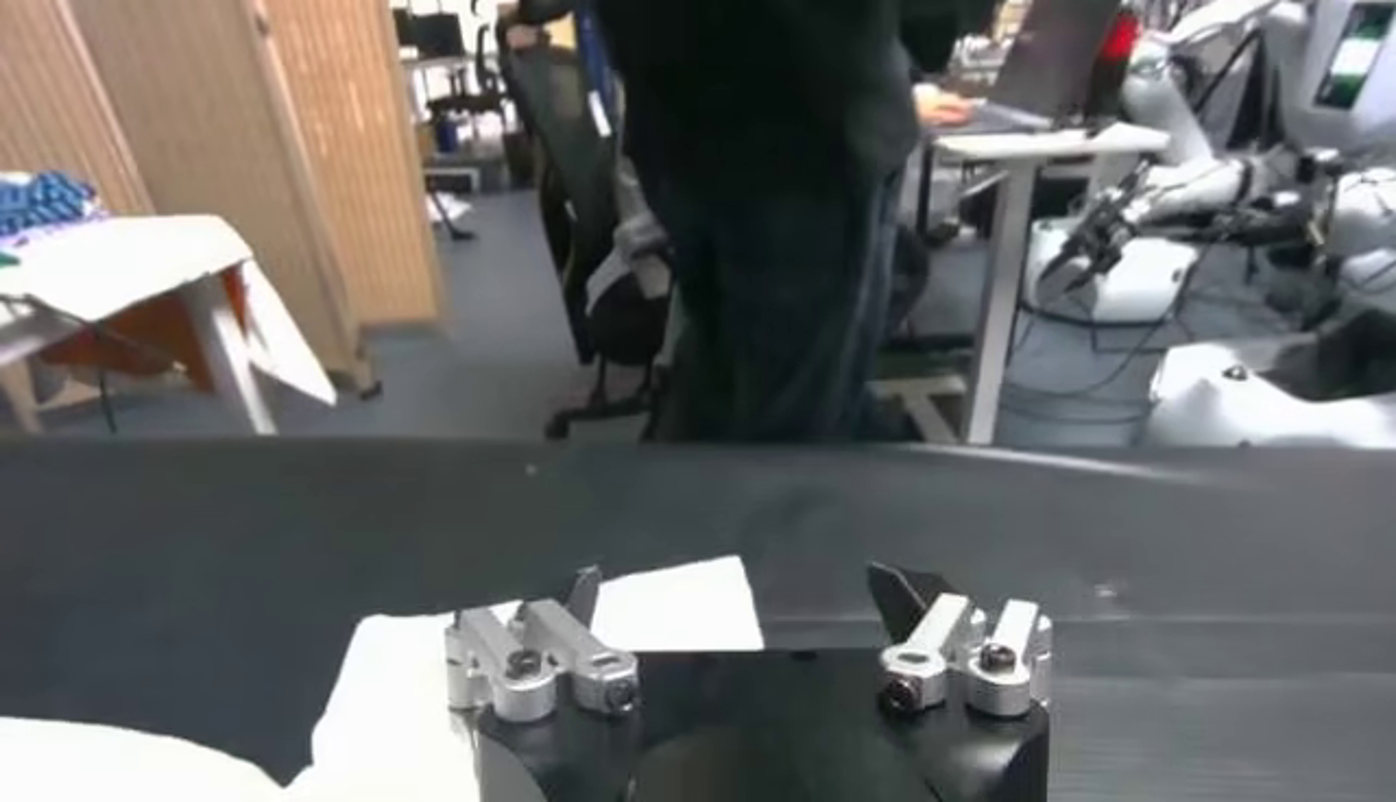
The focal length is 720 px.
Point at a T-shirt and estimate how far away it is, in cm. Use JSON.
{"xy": [768, 81], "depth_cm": 68.3}
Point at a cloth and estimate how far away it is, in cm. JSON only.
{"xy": [781, 260], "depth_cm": 77.3}
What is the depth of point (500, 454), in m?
0.415
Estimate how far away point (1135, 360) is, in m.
2.171
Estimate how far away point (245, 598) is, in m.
0.322
